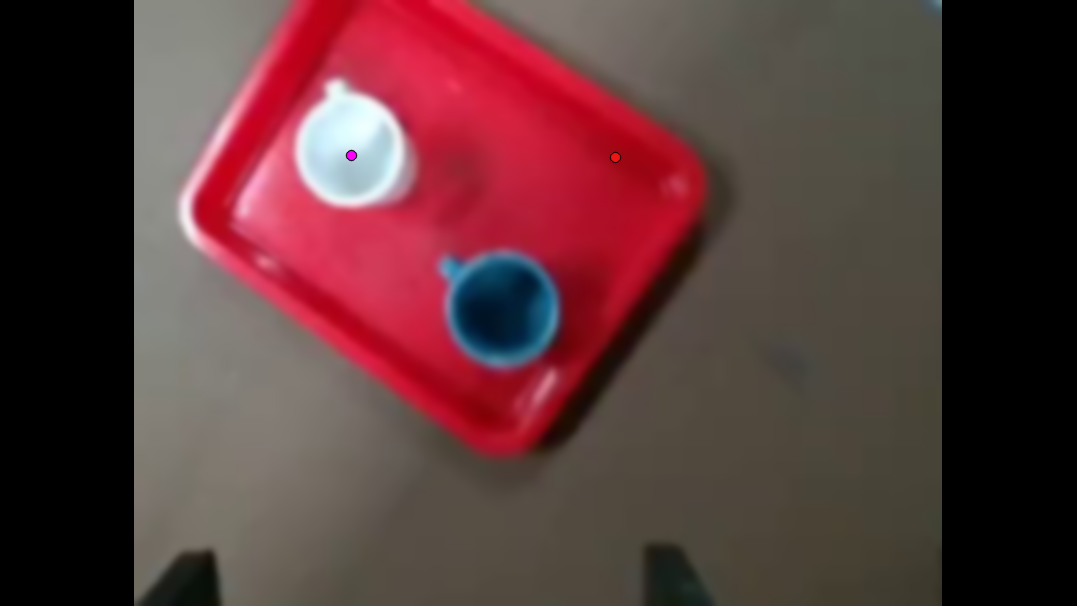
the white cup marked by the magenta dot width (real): 0.090 m
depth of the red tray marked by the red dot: 0.534 m
